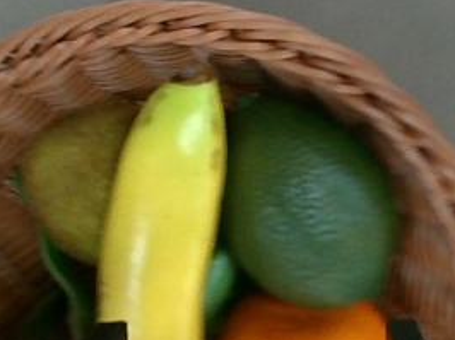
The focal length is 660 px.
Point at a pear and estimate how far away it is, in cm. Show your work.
Position in the image: (69, 163)
Endpoints: (51, 238), (85, 109)
Size in pixels = sqrt((85 - 51)**2 + (238 - 109)**2) = 133 px
Actual size ~ 5.0 cm
Distance = focal length * actual size / size in pixels = 660 * 5.0 / 133 = 24.8 cm
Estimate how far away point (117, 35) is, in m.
0.218
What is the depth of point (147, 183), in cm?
22.3
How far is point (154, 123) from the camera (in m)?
0.224
